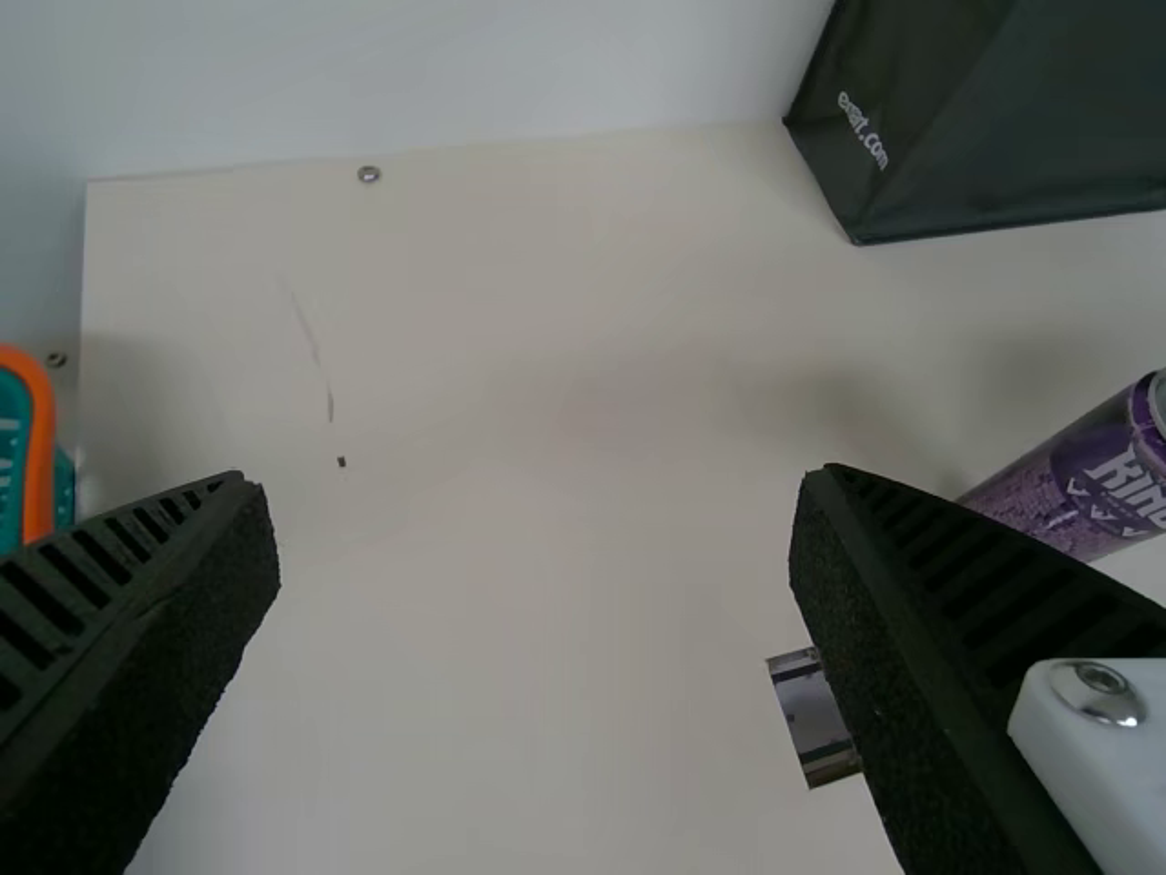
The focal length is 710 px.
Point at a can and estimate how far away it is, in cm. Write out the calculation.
Position in the image: (1092, 476)
Edges: (1060, 432), (1132, 542)
Span in the image = sqrt((1132 - 1060)^2 + (542 - 432)^2) = 131 px
Actual span ≈ 5.2 cm
Depth = focal length * actual span / span in the image = 710 * 5.2 / 131 = 28.2 cm
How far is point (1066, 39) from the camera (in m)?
0.373
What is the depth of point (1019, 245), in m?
0.513
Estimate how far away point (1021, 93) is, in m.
0.400
